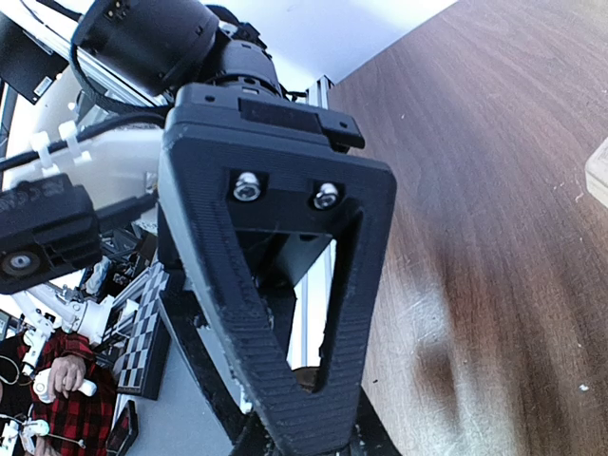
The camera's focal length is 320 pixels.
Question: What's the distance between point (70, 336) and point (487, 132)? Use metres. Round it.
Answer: about 1.02 m

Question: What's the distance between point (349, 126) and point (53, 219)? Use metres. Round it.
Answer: about 0.10 m

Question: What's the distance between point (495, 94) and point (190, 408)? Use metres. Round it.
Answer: about 0.48 m

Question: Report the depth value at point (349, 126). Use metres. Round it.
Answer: about 0.10 m

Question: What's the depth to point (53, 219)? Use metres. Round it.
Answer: about 0.08 m

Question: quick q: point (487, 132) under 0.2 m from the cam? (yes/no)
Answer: no

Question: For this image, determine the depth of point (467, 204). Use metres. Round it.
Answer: about 0.23 m

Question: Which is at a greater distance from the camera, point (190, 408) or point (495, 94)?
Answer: point (190, 408)

